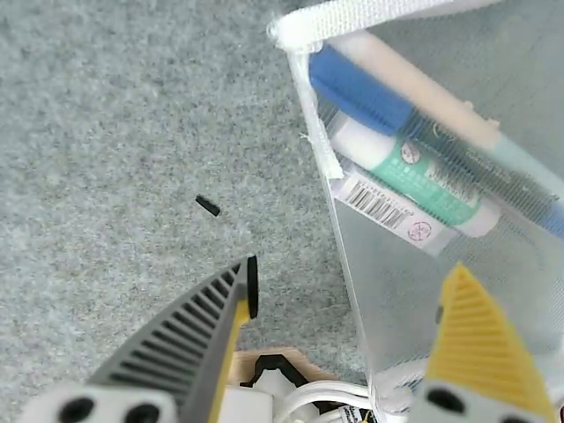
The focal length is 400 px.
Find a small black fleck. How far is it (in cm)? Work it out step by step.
Location: (209, 205)
Endpoints: (196, 196), (218, 213)
Apparent span = √((218 - 196)² + (213 - 196)²) = 28 px
Real span ≈ 1.3 cm
Depth = focal length × real span / apparent span = 400 × 1.3 / 28 = 18.6 cm
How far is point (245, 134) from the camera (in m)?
0.171
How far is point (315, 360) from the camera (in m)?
0.239
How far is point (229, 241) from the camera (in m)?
0.197
